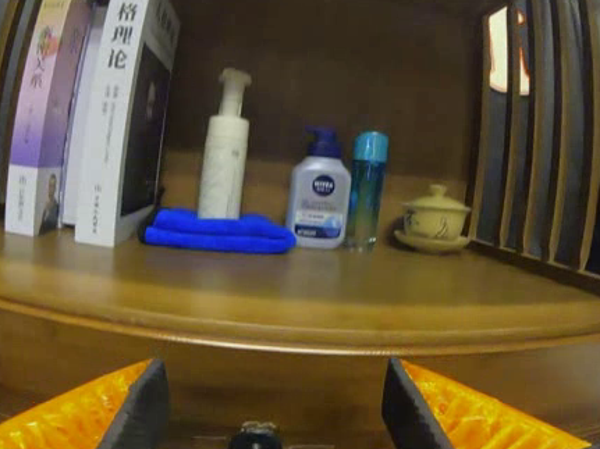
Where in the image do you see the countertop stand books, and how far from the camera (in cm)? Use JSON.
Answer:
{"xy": [100, 114], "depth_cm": 33.4}

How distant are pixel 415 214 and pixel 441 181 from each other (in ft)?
0.371

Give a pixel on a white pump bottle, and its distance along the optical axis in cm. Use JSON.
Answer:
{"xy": [224, 149], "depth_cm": 44.1}

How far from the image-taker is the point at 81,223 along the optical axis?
1.128ft

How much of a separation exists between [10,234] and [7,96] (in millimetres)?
150

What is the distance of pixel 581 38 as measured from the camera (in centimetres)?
34.9

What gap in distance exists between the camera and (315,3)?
1.730 ft

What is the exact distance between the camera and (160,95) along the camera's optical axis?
1.456ft

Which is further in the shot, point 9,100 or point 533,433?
point 9,100

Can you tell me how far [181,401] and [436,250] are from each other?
348 millimetres

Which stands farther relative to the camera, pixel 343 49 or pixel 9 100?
pixel 343 49

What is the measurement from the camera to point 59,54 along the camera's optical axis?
0.316 metres

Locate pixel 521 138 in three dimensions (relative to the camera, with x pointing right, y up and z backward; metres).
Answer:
(0.249, 0.106, -0.460)

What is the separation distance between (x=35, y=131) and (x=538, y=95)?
48.3 centimetres

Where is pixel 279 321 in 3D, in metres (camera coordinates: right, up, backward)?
(-0.011, -0.058, -0.232)

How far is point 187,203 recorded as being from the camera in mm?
547

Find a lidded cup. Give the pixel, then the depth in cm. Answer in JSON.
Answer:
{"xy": [435, 217], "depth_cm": 47.8}

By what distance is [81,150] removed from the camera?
36.5 centimetres

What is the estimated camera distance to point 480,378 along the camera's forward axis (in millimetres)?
223

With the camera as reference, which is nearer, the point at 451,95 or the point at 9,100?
the point at 9,100

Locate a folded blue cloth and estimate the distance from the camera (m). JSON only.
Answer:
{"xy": [219, 231], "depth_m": 0.392}

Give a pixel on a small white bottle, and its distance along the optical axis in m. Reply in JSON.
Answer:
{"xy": [319, 195], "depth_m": 0.450}
